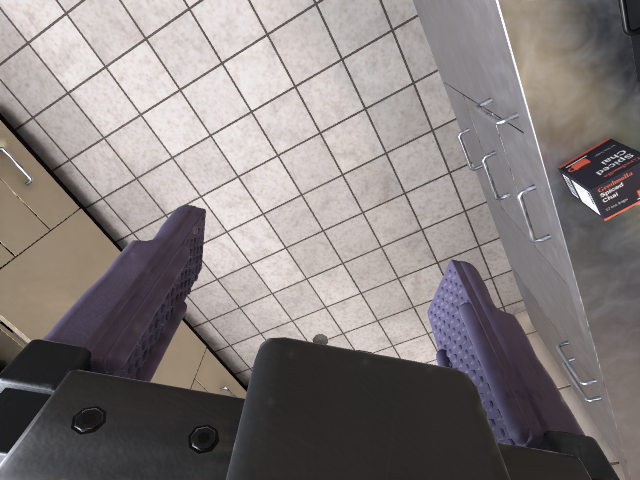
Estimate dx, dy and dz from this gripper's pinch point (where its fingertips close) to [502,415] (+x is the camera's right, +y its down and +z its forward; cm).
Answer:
(4.3, 3.4, -6.1)

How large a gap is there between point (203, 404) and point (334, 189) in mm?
1667

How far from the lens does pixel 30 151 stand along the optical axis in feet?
5.437

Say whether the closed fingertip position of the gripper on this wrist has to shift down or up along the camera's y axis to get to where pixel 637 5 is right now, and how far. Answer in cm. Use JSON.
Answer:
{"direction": "up", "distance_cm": 32.4}

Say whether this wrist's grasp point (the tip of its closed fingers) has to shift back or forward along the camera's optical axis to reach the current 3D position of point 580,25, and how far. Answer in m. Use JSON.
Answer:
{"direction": "forward", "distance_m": 0.432}

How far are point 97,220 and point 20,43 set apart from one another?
739 millimetres

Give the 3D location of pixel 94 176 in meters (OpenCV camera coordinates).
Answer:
(-0.981, -0.276, 1.724)

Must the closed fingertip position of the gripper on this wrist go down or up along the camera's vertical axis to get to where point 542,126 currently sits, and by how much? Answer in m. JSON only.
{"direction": "up", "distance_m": 0.199}

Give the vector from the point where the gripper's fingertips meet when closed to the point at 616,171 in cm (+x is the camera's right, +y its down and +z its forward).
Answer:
(44.8, -11.3, 44.3)

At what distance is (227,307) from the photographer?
2061 mm

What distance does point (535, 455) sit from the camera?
0.239 feet

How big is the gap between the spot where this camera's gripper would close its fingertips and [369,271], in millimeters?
1782

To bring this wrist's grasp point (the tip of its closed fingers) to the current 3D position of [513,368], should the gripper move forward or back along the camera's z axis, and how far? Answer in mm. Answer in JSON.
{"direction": "back", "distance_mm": 51}

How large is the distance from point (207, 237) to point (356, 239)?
0.696 metres

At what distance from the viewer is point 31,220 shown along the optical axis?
4.765 feet

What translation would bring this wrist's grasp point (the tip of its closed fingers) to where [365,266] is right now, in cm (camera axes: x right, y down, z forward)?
(21.7, 11.8, 174.7)

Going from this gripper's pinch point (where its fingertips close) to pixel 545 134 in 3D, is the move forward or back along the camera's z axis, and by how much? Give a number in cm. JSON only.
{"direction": "forward", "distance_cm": 51.2}

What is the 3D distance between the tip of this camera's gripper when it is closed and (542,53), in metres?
0.639

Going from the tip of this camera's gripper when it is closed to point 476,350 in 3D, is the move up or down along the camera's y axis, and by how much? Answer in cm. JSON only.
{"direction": "down", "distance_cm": 2.3}

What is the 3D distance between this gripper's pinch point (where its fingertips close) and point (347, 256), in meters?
1.729
